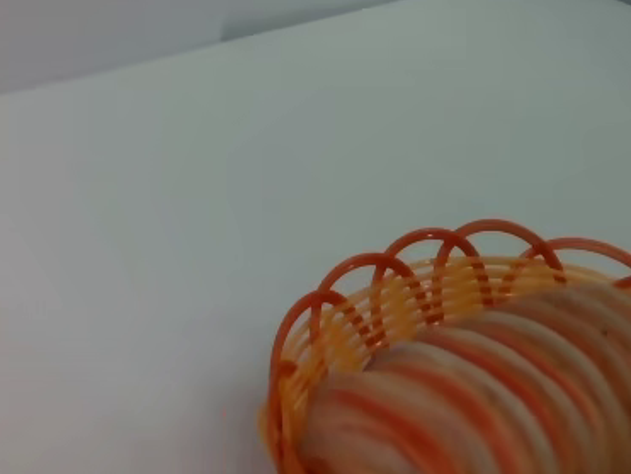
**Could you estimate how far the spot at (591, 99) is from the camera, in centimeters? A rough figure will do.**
59

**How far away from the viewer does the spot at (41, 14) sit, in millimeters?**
434

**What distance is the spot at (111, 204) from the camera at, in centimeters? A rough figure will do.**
39

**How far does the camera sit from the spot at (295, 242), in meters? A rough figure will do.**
0.39

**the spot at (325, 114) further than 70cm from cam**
no

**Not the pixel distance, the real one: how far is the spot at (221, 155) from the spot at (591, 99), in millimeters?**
256

